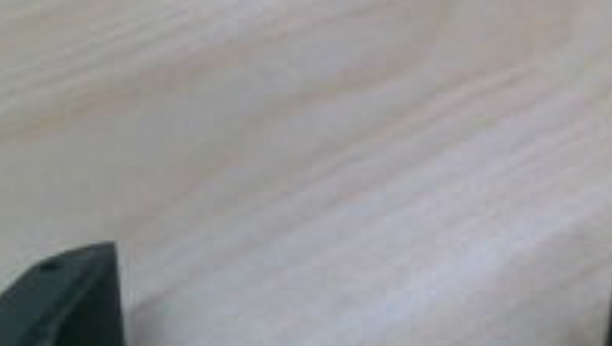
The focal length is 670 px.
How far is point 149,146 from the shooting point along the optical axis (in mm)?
124

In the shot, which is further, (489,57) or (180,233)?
(489,57)

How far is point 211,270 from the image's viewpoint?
0.112 m

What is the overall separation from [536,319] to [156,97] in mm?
80

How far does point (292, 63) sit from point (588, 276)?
0.068 metres

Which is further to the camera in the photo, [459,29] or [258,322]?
[459,29]

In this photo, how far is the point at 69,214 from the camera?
0.117 m

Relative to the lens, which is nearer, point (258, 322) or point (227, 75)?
point (258, 322)

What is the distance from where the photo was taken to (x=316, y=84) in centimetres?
13.2

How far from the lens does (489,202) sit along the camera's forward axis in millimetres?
119

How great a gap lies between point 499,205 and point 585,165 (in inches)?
0.74

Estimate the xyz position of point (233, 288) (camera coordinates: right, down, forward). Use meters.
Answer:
(-0.012, 0.019, 0.110)

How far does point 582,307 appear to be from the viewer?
10.9 cm

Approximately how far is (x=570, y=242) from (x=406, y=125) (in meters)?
0.036

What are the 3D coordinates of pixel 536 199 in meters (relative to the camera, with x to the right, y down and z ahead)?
(0.041, 0.005, 0.120)

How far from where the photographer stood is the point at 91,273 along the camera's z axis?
0.079m

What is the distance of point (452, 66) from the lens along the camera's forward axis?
0.442 ft

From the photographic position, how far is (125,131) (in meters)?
0.126

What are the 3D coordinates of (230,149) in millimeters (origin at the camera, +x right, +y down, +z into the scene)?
(-14, -4, 124)

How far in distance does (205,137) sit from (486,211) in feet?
0.173

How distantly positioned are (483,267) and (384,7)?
60mm
